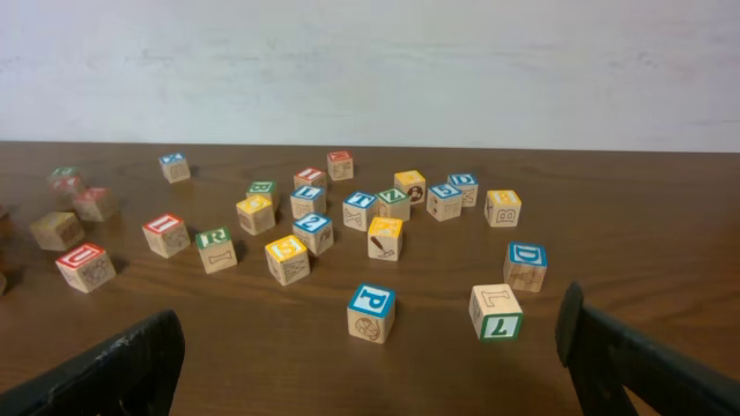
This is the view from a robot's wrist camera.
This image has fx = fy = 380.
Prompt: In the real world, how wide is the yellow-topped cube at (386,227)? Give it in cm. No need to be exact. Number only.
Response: 3

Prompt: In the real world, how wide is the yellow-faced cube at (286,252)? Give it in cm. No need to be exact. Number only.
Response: 4

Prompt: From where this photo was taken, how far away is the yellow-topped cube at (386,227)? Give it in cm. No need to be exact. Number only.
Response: 37

